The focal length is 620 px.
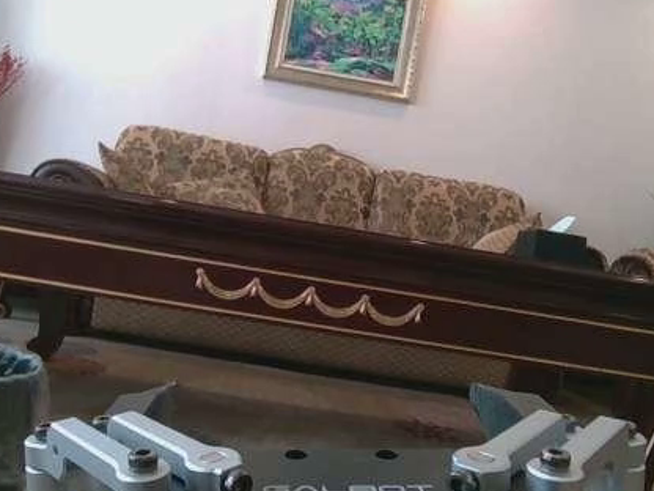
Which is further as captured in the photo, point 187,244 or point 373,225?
point 373,225

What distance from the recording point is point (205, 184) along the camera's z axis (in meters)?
2.77

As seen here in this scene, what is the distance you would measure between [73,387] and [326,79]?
7.277ft

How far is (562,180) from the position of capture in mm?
3361

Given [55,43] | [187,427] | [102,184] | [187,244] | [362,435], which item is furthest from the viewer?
[55,43]

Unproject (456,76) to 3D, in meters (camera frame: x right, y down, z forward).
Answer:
(0.689, -0.904, 3.335)

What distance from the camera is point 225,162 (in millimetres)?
2927

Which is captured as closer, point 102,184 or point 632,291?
point 632,291

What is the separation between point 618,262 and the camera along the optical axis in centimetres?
233.2

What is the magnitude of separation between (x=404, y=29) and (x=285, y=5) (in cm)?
64.5

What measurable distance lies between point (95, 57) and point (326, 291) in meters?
2.56

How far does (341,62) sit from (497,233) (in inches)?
49.68

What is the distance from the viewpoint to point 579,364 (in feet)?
4.09

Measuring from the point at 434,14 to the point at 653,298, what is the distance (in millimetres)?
2483

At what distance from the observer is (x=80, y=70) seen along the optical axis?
10.424 feet

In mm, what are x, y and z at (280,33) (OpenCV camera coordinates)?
(-247, -1119, 3259)

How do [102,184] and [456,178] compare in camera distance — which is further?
[456,178]

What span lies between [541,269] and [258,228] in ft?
1.80

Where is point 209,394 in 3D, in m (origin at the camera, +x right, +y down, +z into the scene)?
(-0.343, 0.434, 1.779)

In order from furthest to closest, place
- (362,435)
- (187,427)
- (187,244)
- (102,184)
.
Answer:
(102,184)
(362,435)
(187,427)
(187,244)

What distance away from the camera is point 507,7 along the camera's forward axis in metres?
3.36

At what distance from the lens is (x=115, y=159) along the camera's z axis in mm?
2486

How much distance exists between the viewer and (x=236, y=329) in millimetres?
2305
